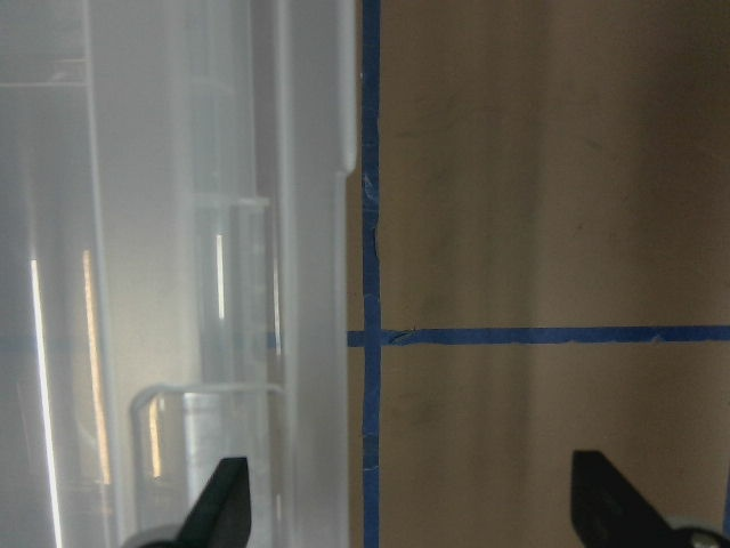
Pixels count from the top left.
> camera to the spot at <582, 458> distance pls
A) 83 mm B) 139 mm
B)
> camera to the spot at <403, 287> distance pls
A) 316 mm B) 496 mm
A)
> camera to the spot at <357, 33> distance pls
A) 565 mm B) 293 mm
B)
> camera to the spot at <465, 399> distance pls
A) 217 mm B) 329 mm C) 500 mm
B)
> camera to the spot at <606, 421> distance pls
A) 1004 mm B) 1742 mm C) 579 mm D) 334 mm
D)
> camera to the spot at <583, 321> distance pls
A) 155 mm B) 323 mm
B)
